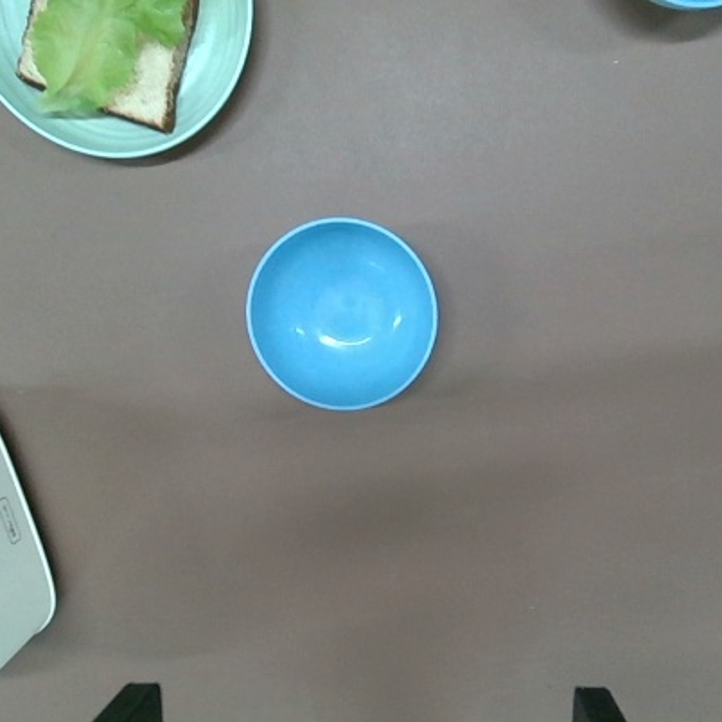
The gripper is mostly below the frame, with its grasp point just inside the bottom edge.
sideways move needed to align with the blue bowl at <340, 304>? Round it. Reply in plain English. Estimate: 5cm left.
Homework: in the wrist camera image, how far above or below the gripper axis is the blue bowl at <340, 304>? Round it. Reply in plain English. Target offset 13cm up.
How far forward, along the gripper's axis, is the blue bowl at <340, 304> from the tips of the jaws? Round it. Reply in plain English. About 37cm, forward only.
